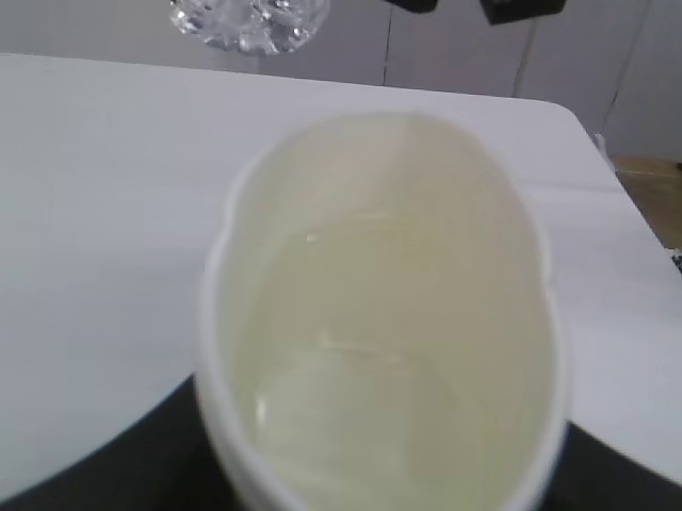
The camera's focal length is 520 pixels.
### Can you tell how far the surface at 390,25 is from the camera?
Around 1459 millimeters

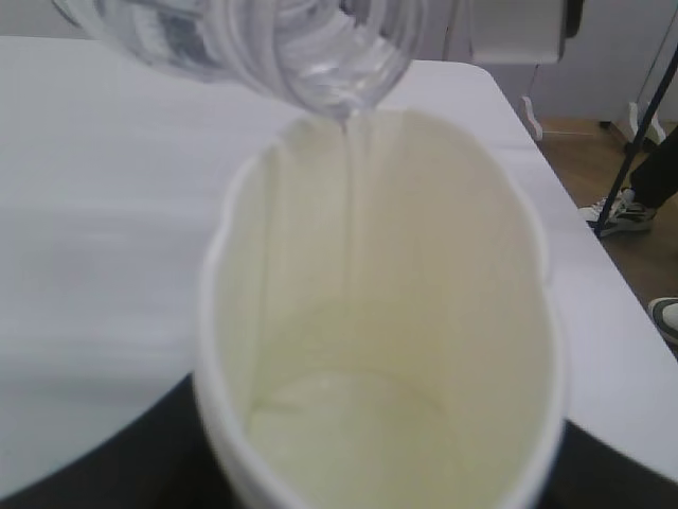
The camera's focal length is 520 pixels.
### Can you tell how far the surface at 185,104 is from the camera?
Around 378 millimeters

